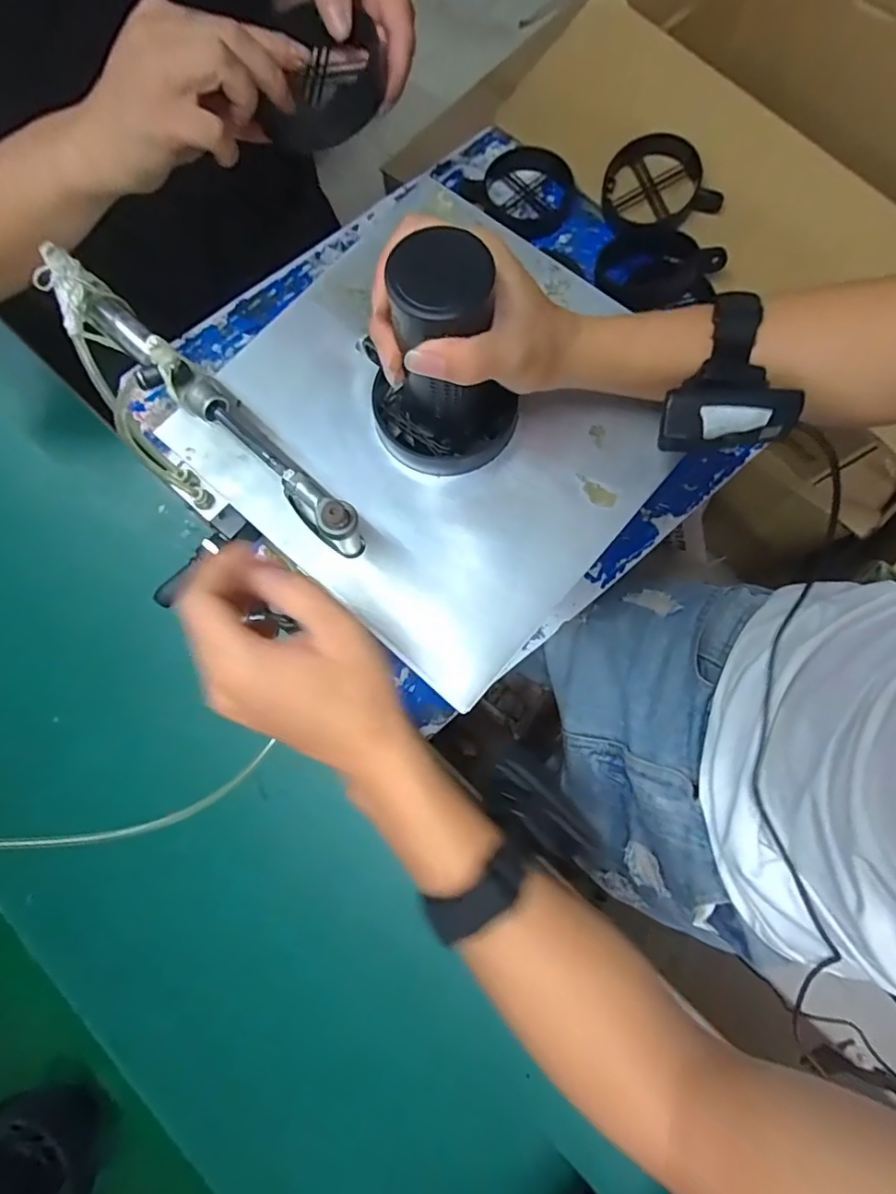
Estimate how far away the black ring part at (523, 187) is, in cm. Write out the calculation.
Edge pixels: (529, 146), (530, 241)
Real size ~ 10.8 cm
Apparent size = sqrt((530 - 529)**2 + (241 - 146)**2) = 95 px
Focal length ~ 520 px
Depth = focal length * real size / apparent size = 520 * 10.8 / 95 = 59.1 cm
